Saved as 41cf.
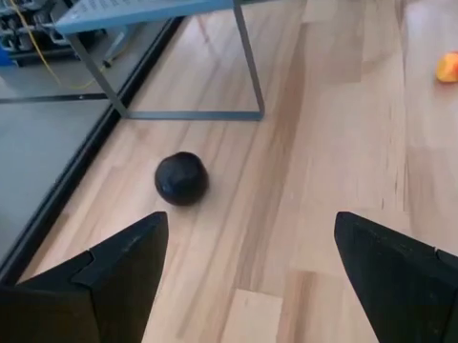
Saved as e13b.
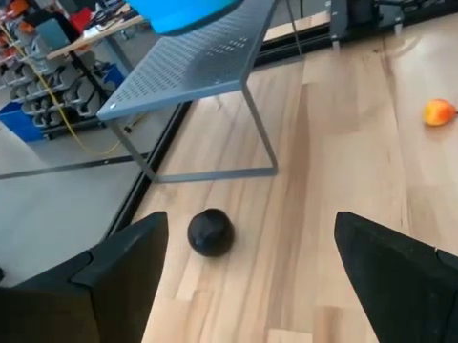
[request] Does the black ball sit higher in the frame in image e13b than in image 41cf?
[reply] no
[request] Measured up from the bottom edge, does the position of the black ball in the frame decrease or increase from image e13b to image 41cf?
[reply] increase
